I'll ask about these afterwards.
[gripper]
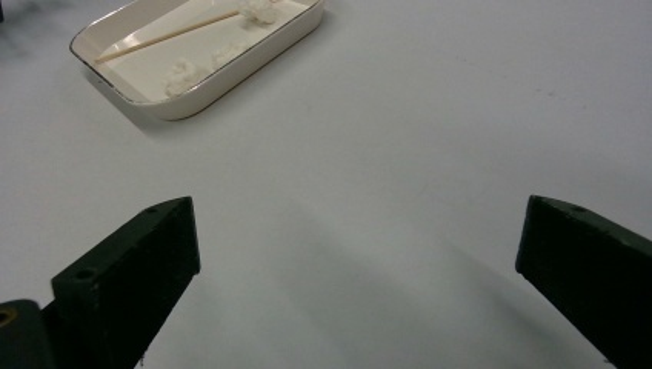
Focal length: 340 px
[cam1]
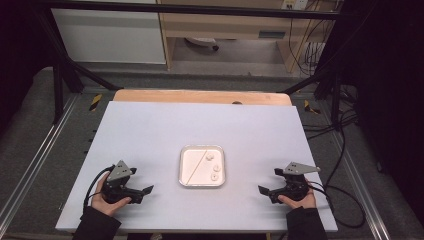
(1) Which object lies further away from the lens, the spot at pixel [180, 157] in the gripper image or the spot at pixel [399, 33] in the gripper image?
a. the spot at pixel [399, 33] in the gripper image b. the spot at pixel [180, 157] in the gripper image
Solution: a. the spot at pixel [399, 33] in the gripper image
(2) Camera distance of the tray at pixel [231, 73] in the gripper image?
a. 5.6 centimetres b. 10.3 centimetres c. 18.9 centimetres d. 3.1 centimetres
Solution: c. 18.9 centimetres
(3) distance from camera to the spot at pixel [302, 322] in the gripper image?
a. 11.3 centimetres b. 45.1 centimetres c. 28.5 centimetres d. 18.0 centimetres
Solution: a. 11.3 centimetres
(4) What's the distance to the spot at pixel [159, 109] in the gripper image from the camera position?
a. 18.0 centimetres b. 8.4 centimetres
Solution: a. 18.0 centimetres
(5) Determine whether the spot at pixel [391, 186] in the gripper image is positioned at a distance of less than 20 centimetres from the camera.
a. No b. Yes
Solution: b. Yes
